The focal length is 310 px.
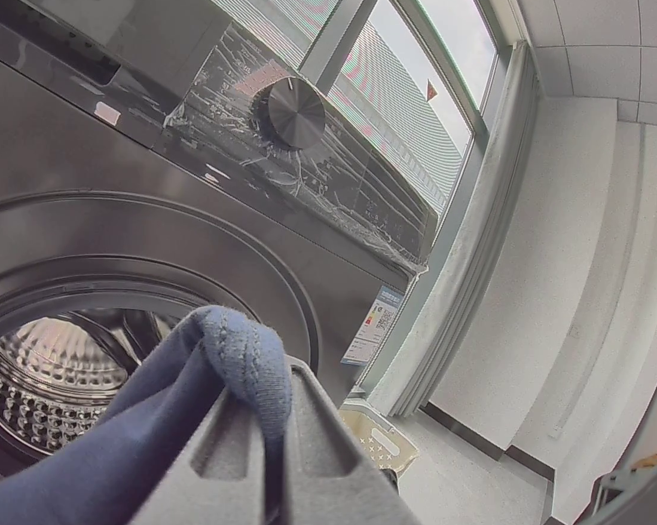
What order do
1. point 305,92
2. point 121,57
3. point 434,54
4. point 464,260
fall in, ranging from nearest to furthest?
point 121,57 < point 305,92 < point 434,54 < point 464,260

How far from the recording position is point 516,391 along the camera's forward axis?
1.964 meters

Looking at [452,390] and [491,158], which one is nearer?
[491,158]

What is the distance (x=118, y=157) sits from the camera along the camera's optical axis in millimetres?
163

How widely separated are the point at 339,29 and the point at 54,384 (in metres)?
1.352

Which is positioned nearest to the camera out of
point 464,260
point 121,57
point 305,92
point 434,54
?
point 121,57

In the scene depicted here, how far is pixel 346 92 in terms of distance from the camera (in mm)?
1198

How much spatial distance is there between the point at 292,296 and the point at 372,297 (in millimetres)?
121

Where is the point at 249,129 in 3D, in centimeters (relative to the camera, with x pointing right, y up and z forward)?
(-5.6, 9.7, 20.8)

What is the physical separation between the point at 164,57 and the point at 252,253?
0.559 ft

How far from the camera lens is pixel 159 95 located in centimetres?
15.8

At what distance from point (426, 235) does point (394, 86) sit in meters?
1.283

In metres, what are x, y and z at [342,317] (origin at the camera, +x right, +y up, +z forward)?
(0.017, -0.064, 0.368)

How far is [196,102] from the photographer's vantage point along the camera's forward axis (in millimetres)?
175

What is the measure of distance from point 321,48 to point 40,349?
1248 mm

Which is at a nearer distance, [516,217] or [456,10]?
[456,10]

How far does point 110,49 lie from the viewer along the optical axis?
0.125 meters

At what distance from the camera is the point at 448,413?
7.141ft

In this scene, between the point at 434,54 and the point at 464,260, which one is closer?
the point at 434,54

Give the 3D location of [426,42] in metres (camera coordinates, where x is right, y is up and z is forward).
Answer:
(0.571, 1.120, 1.368)

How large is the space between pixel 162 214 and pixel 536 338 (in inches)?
95.80

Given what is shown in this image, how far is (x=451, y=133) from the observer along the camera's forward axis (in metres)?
1.870

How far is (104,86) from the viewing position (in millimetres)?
138
